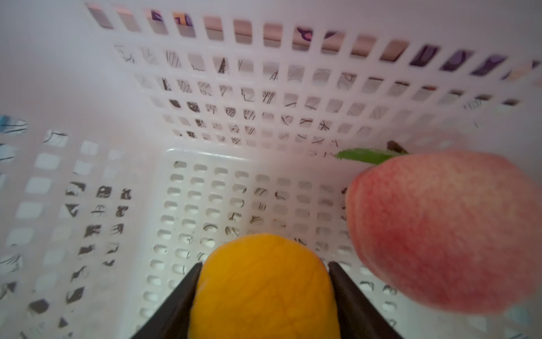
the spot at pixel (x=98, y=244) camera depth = 11 cm.
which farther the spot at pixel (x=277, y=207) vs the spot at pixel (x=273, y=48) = The spot at pixel (x=277, y=207).
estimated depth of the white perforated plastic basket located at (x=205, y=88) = 9 cm.
